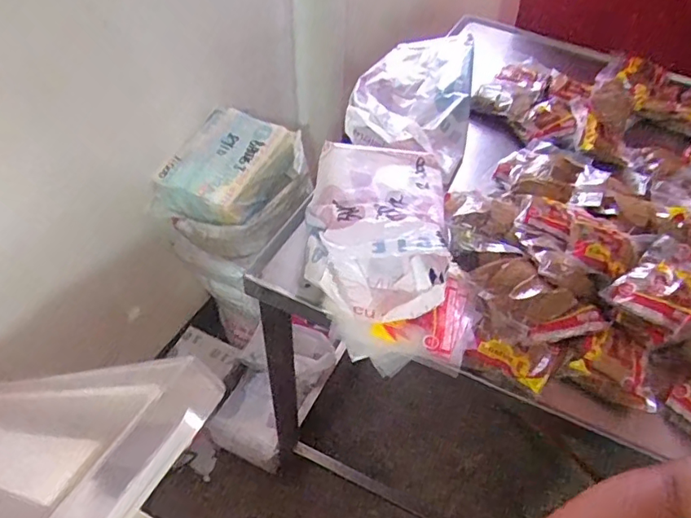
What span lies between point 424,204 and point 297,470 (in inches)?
33.07

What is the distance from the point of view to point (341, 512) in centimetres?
137.9

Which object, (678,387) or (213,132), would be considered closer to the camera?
(678,387)

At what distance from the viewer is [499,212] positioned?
0.880 m

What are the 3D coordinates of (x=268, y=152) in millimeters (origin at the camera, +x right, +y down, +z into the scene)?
(-177, -246, 1253)

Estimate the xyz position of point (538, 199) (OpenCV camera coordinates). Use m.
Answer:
(0.335, -0.103, 0.910)

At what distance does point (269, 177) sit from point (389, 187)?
478 millimetres

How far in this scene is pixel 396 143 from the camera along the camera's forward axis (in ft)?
3.581

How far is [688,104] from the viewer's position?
1357 millimetres

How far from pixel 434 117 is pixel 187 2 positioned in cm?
72.2

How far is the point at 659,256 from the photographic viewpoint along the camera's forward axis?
2.647ft

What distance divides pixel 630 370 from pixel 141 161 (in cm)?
115.8

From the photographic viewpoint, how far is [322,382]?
4.880 ft

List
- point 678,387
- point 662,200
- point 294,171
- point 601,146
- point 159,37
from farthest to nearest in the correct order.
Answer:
point 159,37 → point 294,171 → point 601,146 → point 662,200 → point 678,387

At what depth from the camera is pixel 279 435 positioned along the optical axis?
134.0 cm

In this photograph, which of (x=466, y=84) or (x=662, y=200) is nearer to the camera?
(x=662, y=200)

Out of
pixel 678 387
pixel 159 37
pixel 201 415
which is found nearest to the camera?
pixel 201 415

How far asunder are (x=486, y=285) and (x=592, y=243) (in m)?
0.186

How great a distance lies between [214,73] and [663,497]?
4.862 feet

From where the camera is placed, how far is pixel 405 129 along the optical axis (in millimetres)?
1075

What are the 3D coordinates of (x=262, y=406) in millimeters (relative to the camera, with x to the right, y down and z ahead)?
(-214, 383, 1410)

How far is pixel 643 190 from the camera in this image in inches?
41.94

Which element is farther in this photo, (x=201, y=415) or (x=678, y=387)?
(x=678, y=387)
